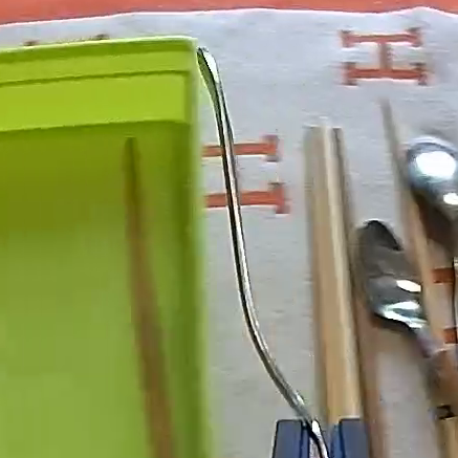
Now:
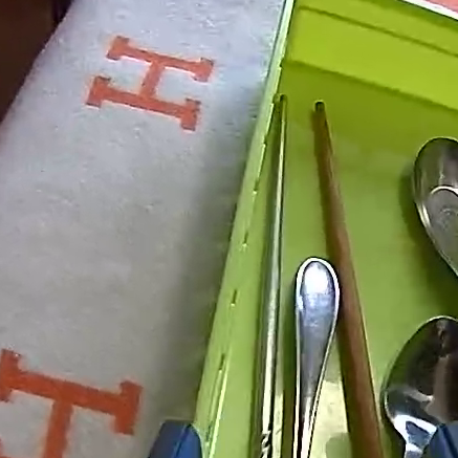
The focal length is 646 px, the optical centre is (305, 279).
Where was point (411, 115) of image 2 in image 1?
[101, 143]
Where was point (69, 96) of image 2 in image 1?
out of view
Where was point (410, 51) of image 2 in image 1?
[74, 89]
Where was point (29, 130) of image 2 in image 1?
out of view
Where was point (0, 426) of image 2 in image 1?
out of view
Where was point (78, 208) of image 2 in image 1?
out of view
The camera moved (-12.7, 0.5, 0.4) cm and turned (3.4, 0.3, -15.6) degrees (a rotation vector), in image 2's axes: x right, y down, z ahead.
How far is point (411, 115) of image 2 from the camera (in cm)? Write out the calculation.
In image 1: (101, 143)
Lens distortion: too large to triangulate
Depth by eye: about 28.0 cm
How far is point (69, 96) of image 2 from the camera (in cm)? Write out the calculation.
In image 1: out of view, so can't triangulate
Depth by eye: about 23.8 cm
